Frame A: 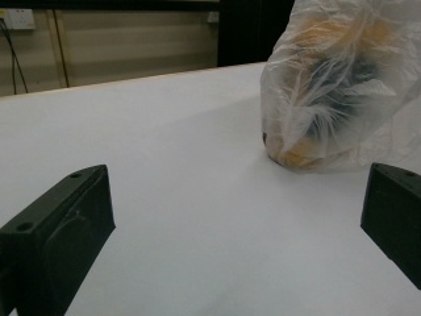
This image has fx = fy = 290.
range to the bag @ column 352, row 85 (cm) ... 24.3
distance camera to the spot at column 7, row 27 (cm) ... 120.5
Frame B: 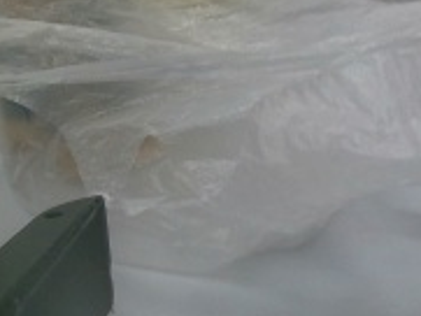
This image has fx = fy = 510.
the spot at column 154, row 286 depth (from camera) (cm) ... 23.4
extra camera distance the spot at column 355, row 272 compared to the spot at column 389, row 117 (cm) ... 6.3
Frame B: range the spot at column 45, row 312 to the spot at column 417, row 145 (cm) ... 12.2
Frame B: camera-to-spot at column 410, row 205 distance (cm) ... 24.8
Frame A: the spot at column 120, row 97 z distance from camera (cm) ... 42.7
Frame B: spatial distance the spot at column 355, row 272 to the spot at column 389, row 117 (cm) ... 9.0
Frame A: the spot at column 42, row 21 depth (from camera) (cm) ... 128.5
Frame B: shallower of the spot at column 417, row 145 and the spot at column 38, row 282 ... spot at column 38, row 282
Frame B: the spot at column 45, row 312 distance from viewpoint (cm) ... 7.4
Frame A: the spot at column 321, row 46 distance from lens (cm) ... 23.4
